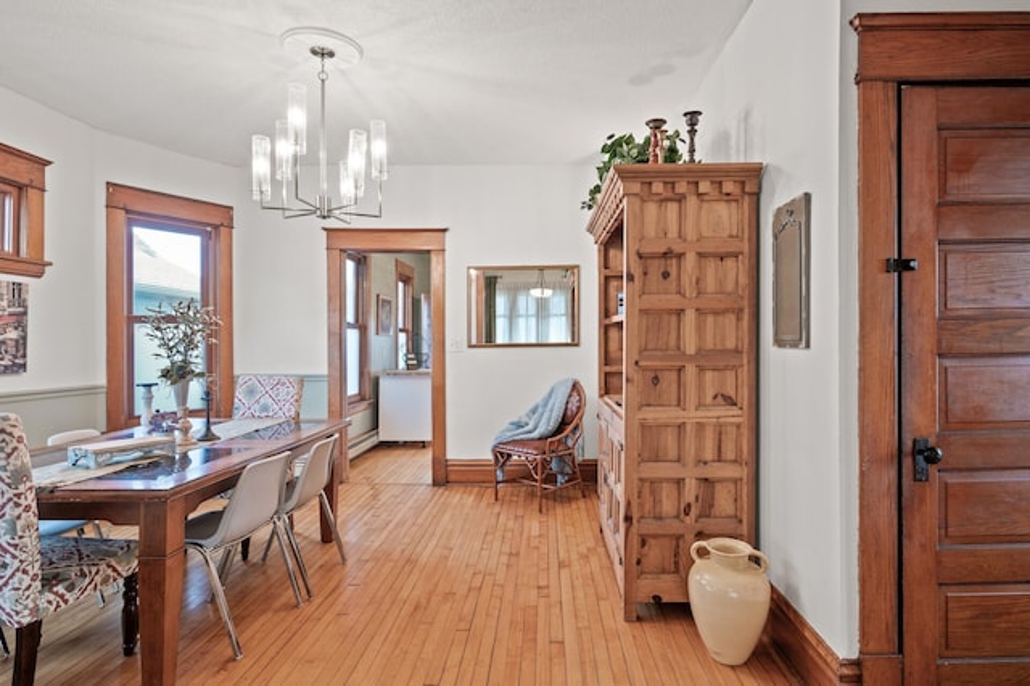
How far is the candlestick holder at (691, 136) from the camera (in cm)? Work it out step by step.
Edges: (693, 109), (692, 163)
Real span: about 25.5 cm
Span in pixels = sqrt((693 - 692)^2 + (163 - 109)^2) = 54 px
Focal length: about 550 px
Distance from the camera = focal length * real span / span in pixels = 550 * 25.5 / 54 = 259.7 cm
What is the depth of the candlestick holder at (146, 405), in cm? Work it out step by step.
Edges: (147, 382), (141, 426)
Real span: about 24.7 cm
Span in pixels = sqrt((147 - 141)^2 + (426 - 382)^2) = 44 px
Distance from the camera = focal length * real span / span in pixels = 550 * 24.7 / 44 = 308.8 cm
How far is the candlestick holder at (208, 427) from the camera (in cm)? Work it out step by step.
Edges: (209, 386), (209, 441)
Real span: about 29.5 cm
Span in pixels = 441 - 386 = 55 px
Distance from the camera = focal length * real span / span in pixels = 550 * 29.5 / 55 = 295.0 cm
